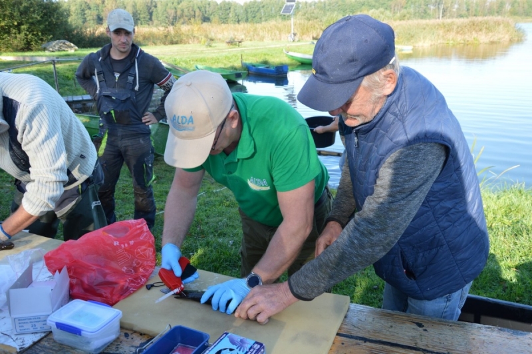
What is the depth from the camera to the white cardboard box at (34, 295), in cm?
135.0
